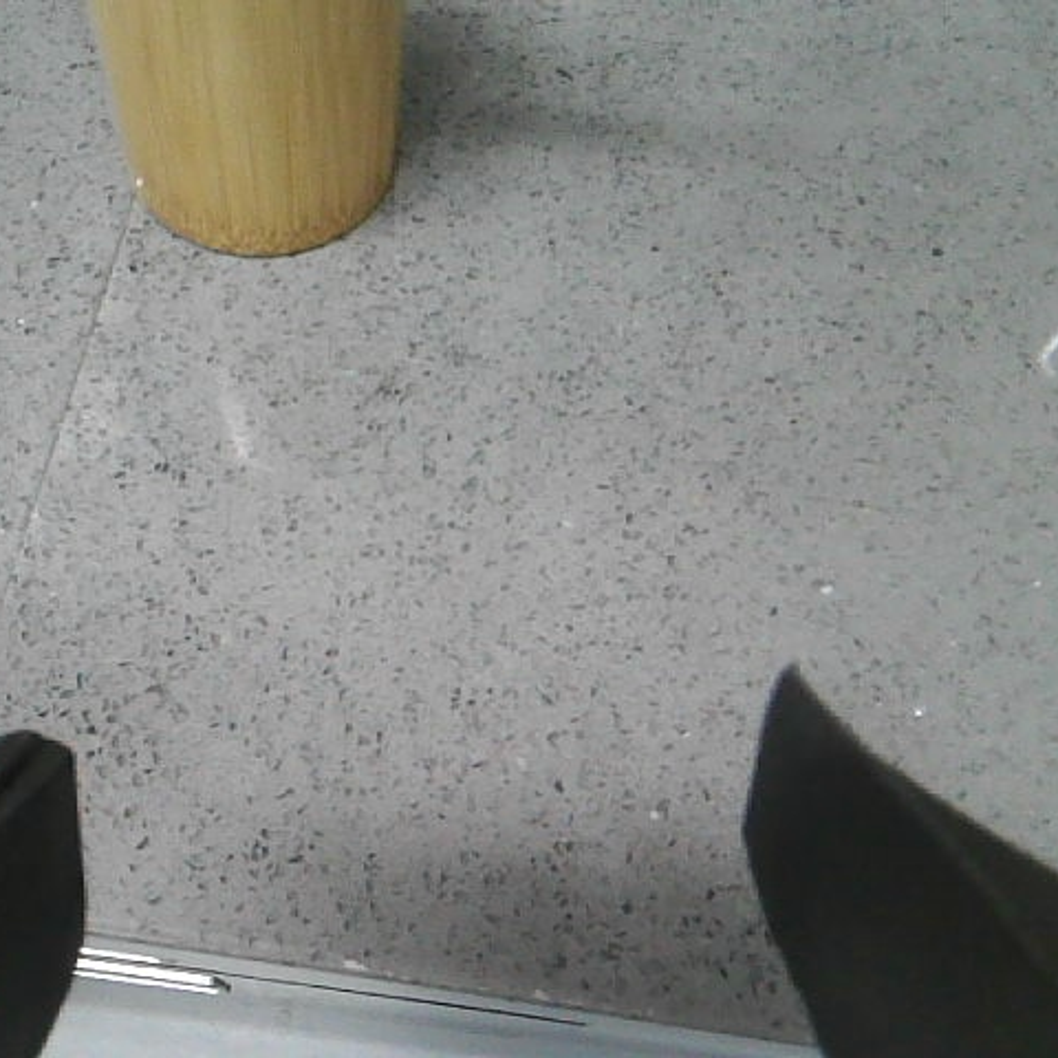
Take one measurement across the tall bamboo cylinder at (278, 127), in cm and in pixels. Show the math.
Real size ≈ 7.4 cm
Edges: (122, 127), (395, 127)
Apparent size = 395 − 122 = 273 px
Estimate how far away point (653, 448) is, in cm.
28.8
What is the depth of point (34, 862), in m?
0.10
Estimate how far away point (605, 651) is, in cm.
26.2
